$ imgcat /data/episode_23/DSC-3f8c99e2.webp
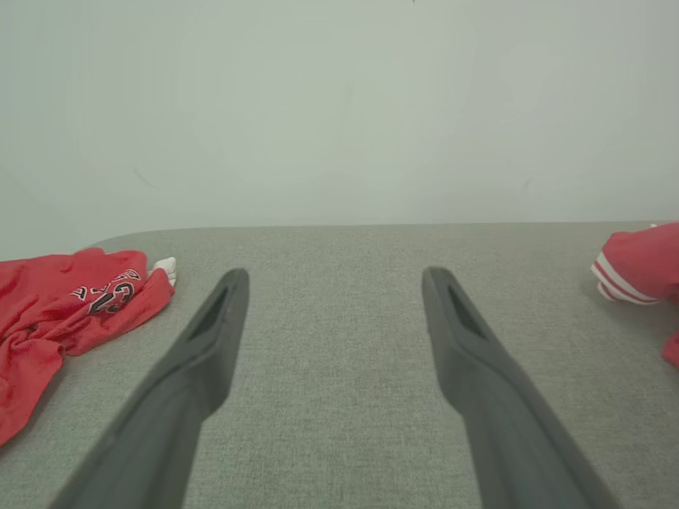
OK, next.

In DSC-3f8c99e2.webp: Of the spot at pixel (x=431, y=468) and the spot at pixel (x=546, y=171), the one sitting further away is the spot at pixel (x=546, y=171).
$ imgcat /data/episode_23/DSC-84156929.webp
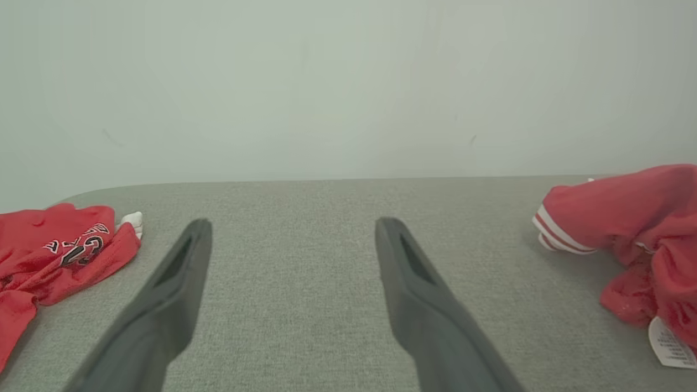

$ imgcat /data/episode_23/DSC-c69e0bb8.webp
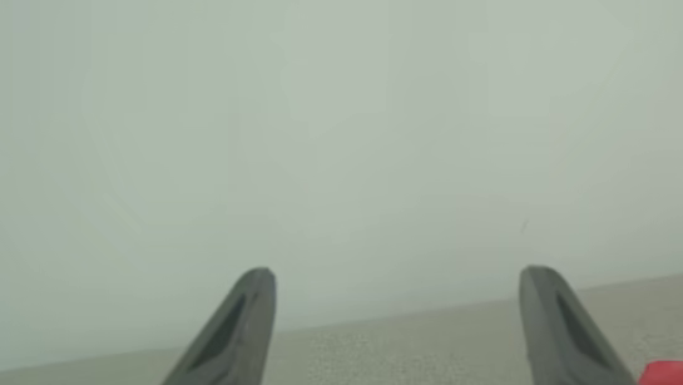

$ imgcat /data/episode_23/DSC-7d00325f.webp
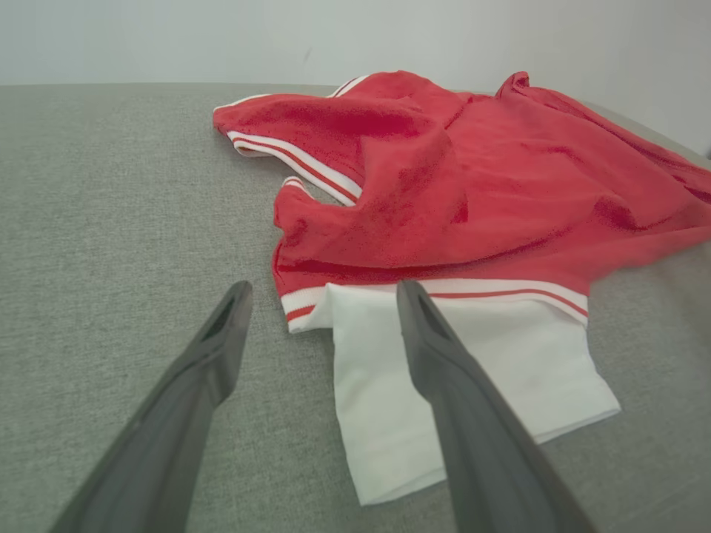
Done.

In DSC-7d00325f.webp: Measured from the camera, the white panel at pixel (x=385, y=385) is 14.7 centimetres away.
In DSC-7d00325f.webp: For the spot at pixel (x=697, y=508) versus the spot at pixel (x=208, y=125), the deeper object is the spot at pixel (x=208, y=125).
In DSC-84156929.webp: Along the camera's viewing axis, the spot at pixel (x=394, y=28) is 61.1 centimetres out.
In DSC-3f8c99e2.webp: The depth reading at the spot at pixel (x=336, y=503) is 20.4 centimetres.
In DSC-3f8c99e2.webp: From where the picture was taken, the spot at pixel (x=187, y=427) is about 7.4 centimetres away.
